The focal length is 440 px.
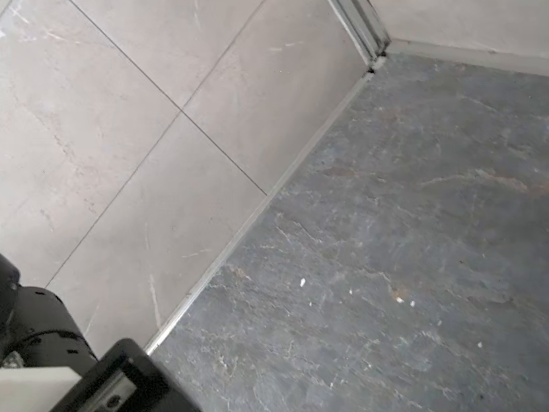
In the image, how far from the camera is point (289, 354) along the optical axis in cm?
53.9

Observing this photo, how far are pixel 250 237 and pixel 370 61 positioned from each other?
0.34 metres

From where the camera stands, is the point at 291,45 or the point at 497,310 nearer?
the point at 497,310

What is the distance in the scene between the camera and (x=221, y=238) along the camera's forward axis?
0.77 meters

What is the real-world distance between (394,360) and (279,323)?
15.7 centimetres

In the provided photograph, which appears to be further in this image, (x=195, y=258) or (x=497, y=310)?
(x=195, y=258)

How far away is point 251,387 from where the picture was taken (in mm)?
546

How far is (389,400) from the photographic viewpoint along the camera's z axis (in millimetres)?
446

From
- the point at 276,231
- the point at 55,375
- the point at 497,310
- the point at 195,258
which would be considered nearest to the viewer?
the point at 55,375

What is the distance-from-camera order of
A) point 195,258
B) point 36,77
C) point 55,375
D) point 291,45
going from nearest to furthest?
1. point 55,375
2. point 36,77
3. point 291,45
4. point 195,258

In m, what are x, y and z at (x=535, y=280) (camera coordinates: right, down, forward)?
(0.224, 0.063, 0.432)

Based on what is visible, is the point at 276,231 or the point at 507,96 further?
the point at 276,231

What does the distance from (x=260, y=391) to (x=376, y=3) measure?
1.763ft

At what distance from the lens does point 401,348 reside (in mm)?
465

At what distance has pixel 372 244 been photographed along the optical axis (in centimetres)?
55.1

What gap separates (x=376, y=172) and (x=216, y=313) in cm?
29.0

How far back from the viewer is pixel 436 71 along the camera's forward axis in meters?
0.63

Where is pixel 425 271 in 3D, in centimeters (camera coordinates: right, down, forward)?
(15.3, 6.6, 49.5)

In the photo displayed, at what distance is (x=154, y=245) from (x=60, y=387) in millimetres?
565

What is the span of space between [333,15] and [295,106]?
137 mm

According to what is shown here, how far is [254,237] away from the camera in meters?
0.69

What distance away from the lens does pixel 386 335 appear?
48.2 centimetres

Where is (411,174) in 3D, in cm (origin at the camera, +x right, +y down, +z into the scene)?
(15.7, -3.3, 57.0)
